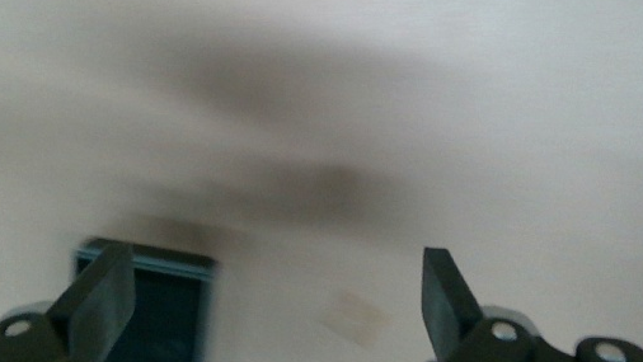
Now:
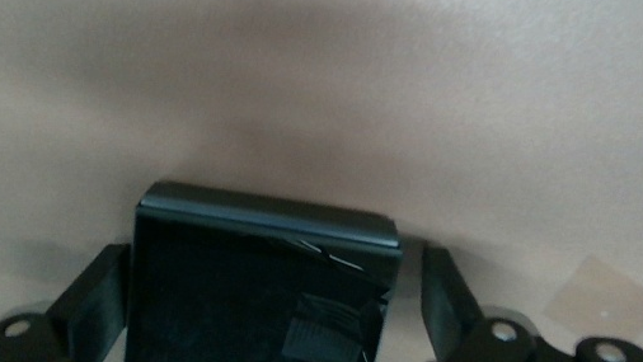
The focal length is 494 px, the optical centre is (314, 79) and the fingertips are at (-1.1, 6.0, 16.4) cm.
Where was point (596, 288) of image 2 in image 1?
[346, 307]
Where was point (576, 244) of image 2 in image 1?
[332, 281]
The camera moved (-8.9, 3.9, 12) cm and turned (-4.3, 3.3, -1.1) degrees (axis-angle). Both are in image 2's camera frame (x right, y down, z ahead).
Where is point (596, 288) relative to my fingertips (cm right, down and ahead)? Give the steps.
In image 1: (346, 307)
Lens distortion: small
Without the rotation = (346, 307) rotated by (4.3, -3.3, 1.1) degrees = (313, 263)
Shift in x = 313 - 596 = -283 px
Pixels from centre = 313 - 314 = -1 px
Depth = (focal length · move right - pixels from centre · move ahead) / shift = (494 · (-8.9) - (-1) · 12) / (-283) = (-4396.6 - (-12)) / (-283) = -4384.6 / (-283) = 15.5 cm
Right of the camera ≈ 9.0 cm
Down from the camera ≈ 6.7 cm
From the fingertips = (right, down, depth) - fingertips = (9.0, 6.7, 15.5) - (-1.1, 6.0, 16.4) = (10.1, 0.7, -0.9) cm
Between the fingers? no
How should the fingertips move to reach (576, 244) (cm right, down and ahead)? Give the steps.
In image 1: (332, 281)
Lens distortion: small
Without the rotation = (332, 281) rotated by (4.3, -3.3, 1.1) degrees = (300, 239)
Shift in x = 300 - 576 = -276 px
Pixels from centre = 300 - 314 = -14 px
Depth = (focal length · move right - pixels from centre · move ahead) / shift = (494 · (-8.9) - (-14) · 12) / (-276) = (-4396.6 - (-168)) / (-276) = -4228.6 / (-276) = 15.3 cm
Right of the camera = (x - centre x) · depth / focal length = (576 - 314) · 15.3 / 494 = 8.1 cm
Down from the camera = (y - centre y) · depth / focal length = (244 - 79) · 15.3 / 494 = 5.1 cm
From the fingertips = (right, down, depth) - fingertips = (8.1, 5.1, 15.3) - (-1.1, 6.0, 16.4) = (9.2, -0.9, -1.1) cm
Between the fingers? no
